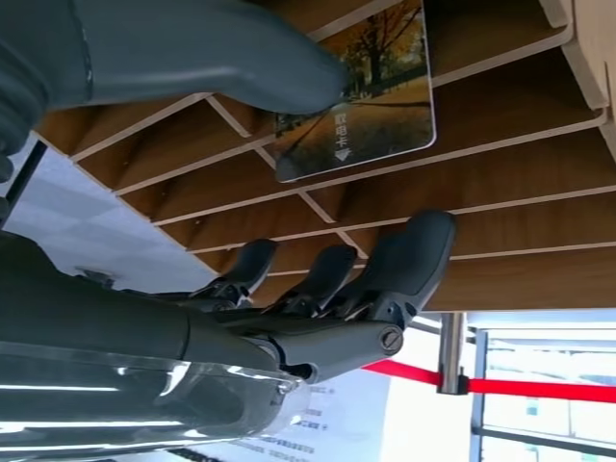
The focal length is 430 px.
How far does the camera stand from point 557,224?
0.578 ft

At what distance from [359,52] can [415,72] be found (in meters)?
0.023

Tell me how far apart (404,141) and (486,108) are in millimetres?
42

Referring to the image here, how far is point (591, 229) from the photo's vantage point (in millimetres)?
167

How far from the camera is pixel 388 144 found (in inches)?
5.42

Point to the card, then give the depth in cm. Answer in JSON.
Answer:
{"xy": [358, 91], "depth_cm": 14.5}

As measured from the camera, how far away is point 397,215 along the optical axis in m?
0.192

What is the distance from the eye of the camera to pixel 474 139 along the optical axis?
0.489 ft

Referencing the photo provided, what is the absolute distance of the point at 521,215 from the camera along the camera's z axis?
0.616 feet

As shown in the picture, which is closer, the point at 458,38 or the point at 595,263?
the point at 458,38

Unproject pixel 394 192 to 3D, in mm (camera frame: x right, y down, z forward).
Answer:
(40, -18, 199)

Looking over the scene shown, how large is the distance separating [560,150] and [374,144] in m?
0.077

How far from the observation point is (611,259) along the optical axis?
0.187m

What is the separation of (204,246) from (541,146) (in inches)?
7.52

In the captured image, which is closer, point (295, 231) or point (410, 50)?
point (410, 50)

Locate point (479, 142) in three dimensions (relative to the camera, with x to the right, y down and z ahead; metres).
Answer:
(0.060, -0.031, 0.147)

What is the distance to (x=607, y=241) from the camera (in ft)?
0.531
